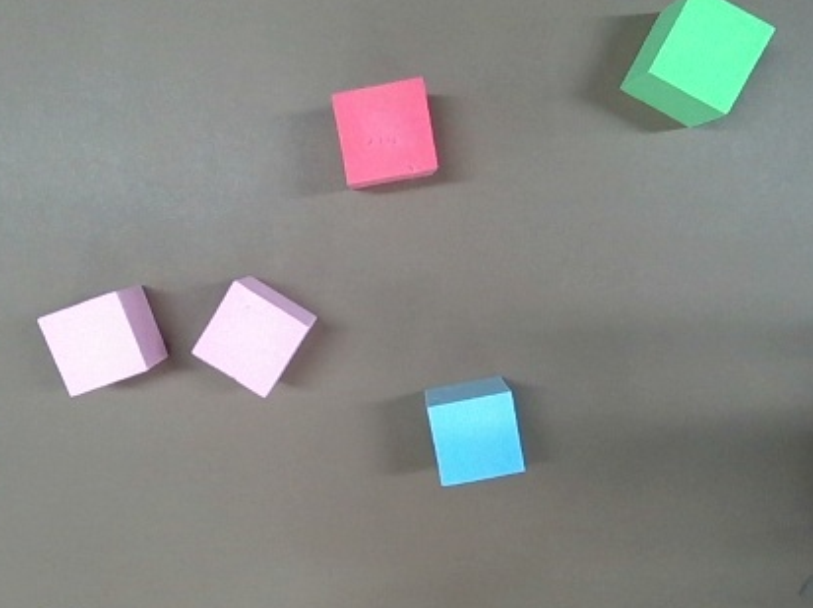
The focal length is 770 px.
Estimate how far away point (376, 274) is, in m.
0.581
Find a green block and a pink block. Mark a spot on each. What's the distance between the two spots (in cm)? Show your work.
Green block: pixel (699, 54), depth ≈ 48.8 cm
Pink block: pixel (380, 119), depth ≈ 50.3 cm
Offset across the image ≈ 20.9 cm
Depth offset = 50.3 − 48.8 = 1.5 cm
Total distance = √(offset across the image² + depth offset²) = √(20.9² + 1.5²) = 21.0 cm
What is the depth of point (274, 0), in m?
0.547
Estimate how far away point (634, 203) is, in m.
0.566
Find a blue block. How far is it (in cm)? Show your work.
Location: (473, 418)
Opposite edges: (434, 438), (517, 423)
Apparent size = √((517 − 434)² + (438 − 423)²) = 84 px
True size ≈ 5.9 cm
Distance = focal length × true size / apparent size = 770 × 5.9 / 84 = 54.1 cm
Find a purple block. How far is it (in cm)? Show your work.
Location: (105, 339)
Opposite edges: (53, 358), (153, 322)
Apparent size = √((153 − 53)² + (358 − 322)²) = 106 px
True size ≈ 7.5 cm
Distance = focal length × true size / apparent size = 770 × 7.5 / 106 = 54.5 cm
